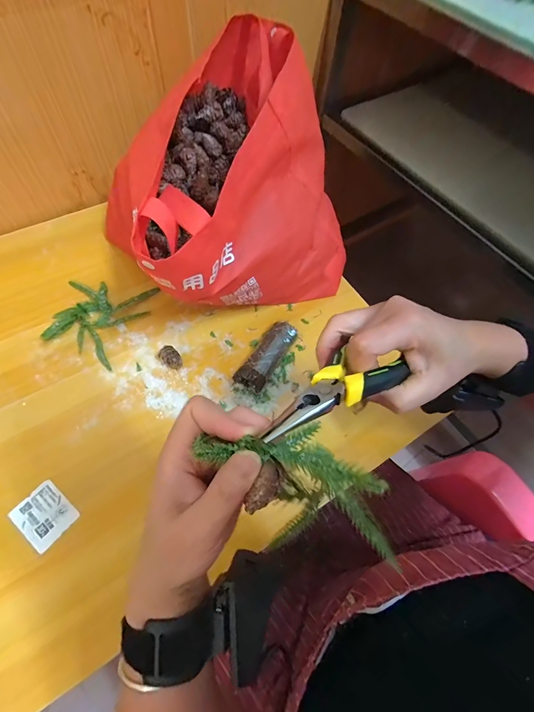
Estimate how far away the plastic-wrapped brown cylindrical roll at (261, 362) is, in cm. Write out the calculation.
Endpoints: (289, 324), (244, 387)
Physical size ~ 10.3 cm
Apparent size = sqrt((289 - 244)**2 + (387 - 324)**2) = 77 px
Focal length ~ 340 px
Depth = focal length * physical size / apparent size = 340 * 10.3 / 77 = 45.5 cm
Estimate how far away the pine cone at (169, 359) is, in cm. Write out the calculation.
Endpoints: (160, 349), (181, 367)
Physical size ~ 3.7 cm
Apparent size = sqrt((181 - 160)**2 + (367 - 349)**2) = 28 px
Depth = focal length * physical size / apparent size = 340 * 3.7 / 28 = 44.9 cm
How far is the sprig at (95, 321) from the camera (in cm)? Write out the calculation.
Endpoints: (154, 287), (110, 371)
Physical size ~ 13.0 cm
Apparent size = sqrt((154 - 110)**2 + (371 - 287)**2) = 95 px
Depth = focal length * physical size / apparent size = 340 * 13.0 / 95 = 46.5 cm
